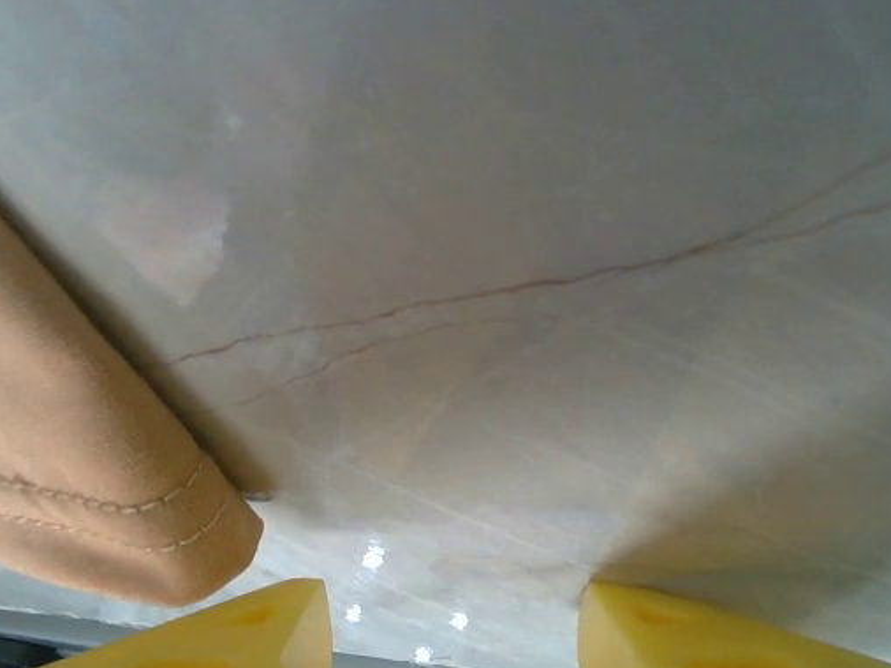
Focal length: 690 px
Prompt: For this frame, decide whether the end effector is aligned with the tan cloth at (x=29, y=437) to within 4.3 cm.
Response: nope

